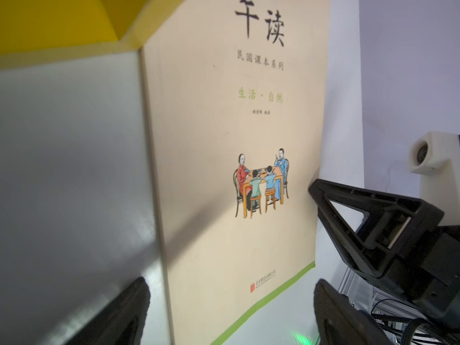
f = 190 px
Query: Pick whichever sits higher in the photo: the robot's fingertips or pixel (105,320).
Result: In the photo, the robot's fingertips appear higher than pixel (105,320).
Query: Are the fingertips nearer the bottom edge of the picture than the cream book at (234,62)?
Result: Yes.
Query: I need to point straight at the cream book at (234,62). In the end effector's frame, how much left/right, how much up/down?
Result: Shift 0.2 centimeters to the right and 9.3 centimeters up.
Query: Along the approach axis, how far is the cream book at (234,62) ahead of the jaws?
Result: That'd be 6.7 centimeters.
